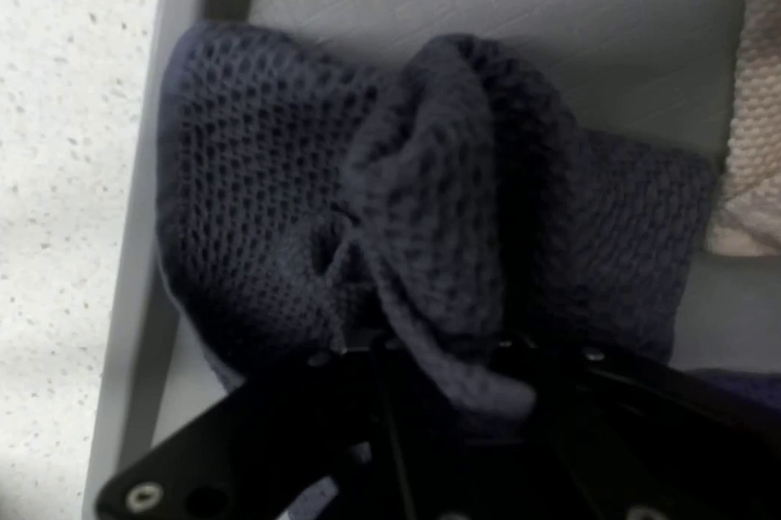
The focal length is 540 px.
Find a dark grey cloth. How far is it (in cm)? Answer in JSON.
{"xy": [405, 199], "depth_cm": 11.1}
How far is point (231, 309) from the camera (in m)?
0.162
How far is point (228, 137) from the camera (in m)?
0.148
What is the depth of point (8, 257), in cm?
19.8
